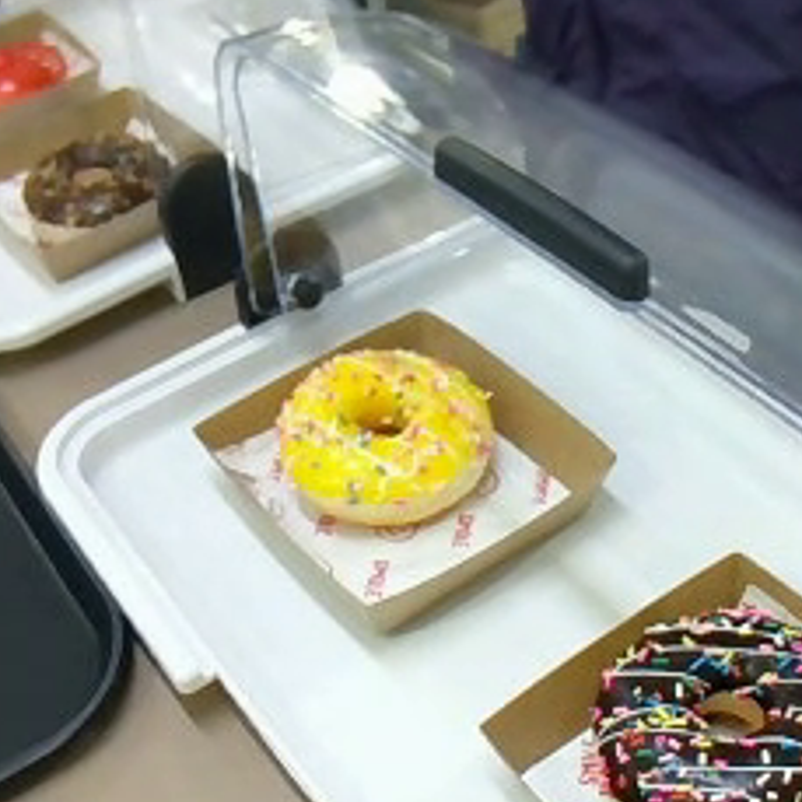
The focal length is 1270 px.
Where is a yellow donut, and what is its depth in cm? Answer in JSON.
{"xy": [383, 436], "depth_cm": 53.1}
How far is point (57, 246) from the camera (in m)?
0.659
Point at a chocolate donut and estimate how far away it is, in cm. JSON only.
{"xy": [723, 719], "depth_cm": 41.1}
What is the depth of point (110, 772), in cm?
45.8
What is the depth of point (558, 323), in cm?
60.6
